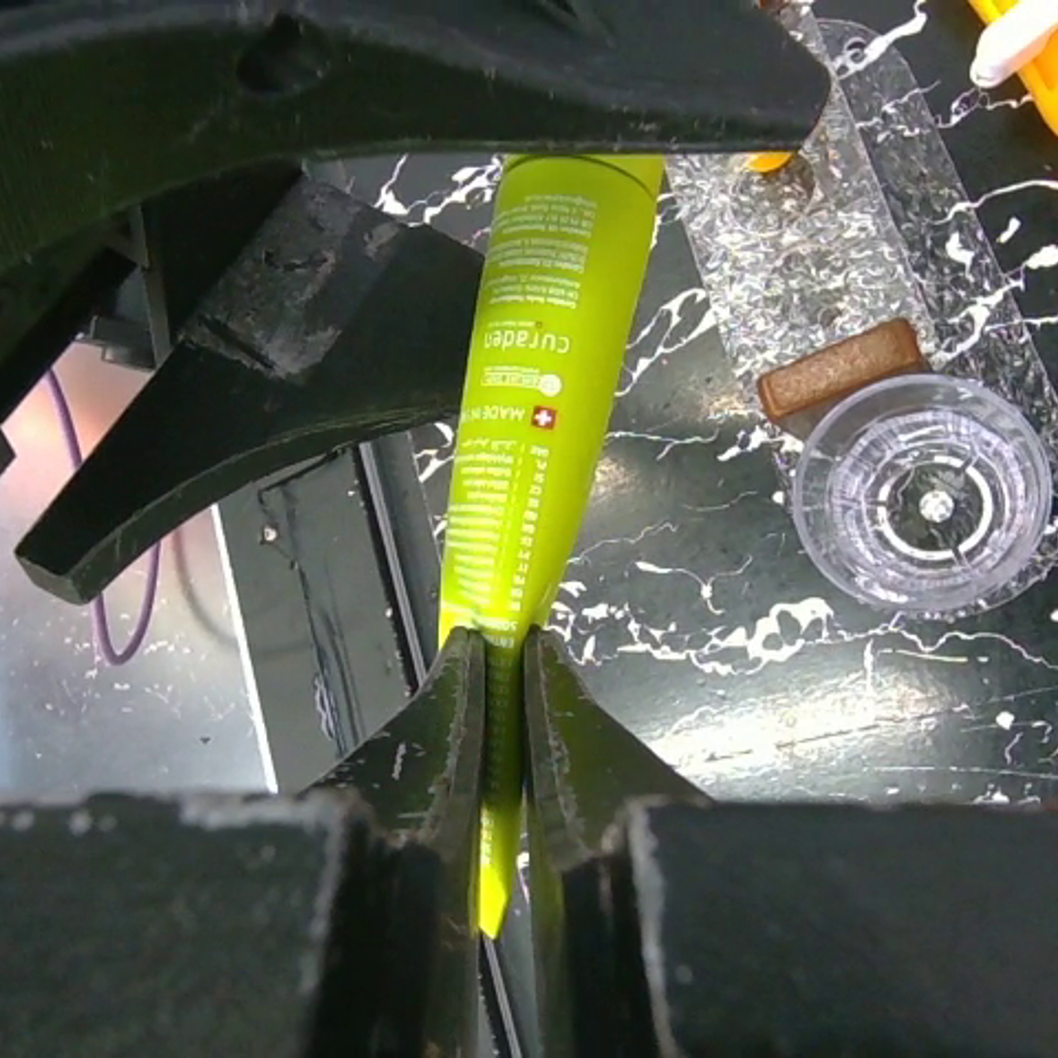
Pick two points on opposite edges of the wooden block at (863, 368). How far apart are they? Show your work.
True size ≈ 5.8 cm
Endpoints: (766, 412), (917, 345)
Size in the image = sqrt((917 - 766)^2 + (412 - 345)^2) = 165 px
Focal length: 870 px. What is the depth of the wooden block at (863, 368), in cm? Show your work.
Depth = focal length * true size / size in the image = 870 * 5.8 / 165 = 30.6 cm
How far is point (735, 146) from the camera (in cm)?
11.8
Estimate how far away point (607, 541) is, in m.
0.459
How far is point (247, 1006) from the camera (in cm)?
3.3
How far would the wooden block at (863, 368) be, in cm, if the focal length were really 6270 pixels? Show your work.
Depth = focal length * true size / size in the image = 6270 * 5.8 / 165 = 220.4 cm
